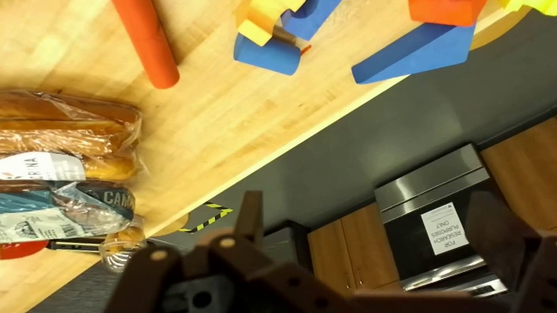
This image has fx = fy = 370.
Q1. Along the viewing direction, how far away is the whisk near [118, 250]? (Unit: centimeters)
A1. It's roughly 73 centimeters from the lens.

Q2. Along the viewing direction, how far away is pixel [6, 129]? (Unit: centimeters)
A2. It's roughly 45 centimeters from the lens.

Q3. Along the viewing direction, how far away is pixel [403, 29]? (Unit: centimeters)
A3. It's roughly 48 centimeters from the lens.

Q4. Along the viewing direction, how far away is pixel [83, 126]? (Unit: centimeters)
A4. It's roughly 48 centimeters from the lens.

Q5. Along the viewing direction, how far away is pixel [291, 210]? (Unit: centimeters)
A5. It's roughly 293 centimeters from the lens.

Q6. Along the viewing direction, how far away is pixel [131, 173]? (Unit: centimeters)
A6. It's roughly 56 centimeters from the lens.

